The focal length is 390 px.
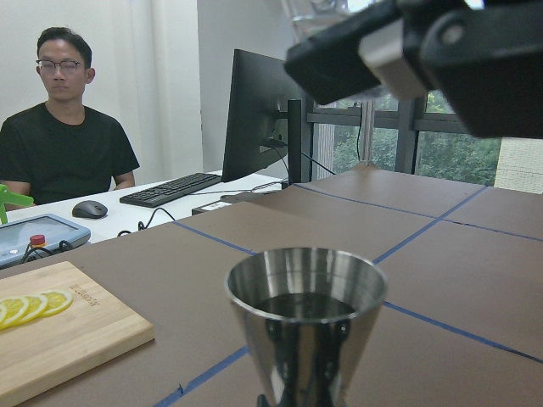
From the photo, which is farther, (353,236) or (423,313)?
(353,236)

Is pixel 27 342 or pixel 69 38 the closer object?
pixel 27 342

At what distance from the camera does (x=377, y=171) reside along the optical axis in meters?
1.312

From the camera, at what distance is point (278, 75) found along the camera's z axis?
111.7 centimetres

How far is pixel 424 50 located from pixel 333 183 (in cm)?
107.2

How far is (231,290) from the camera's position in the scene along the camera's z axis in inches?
5.17

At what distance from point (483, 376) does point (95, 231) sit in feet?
3.053

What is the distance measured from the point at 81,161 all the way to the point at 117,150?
16.4cm

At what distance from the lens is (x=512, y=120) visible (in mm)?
85

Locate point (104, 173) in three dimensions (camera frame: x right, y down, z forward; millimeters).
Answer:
(-700, -135, 1652)

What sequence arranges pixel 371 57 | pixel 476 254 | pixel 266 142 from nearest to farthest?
pixel 371 57 → pixel 476 254 → pixel 266 142

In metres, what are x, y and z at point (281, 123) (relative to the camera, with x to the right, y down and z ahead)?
(0.029, -0.255, 1.219)

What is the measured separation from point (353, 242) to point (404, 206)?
28.8cm

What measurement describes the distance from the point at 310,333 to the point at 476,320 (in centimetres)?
44.1

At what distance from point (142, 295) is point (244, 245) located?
8.42 inches

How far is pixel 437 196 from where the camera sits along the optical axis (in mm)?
1024

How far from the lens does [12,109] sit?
7.163ft

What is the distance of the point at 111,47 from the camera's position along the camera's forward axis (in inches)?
99.49

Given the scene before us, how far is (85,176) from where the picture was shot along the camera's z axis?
1.589 m

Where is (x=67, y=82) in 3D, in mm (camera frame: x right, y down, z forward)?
(-756, -455, 1456)

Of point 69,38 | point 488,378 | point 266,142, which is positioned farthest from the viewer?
point 69,38

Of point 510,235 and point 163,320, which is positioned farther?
point 510,235

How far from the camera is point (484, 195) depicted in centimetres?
104.0
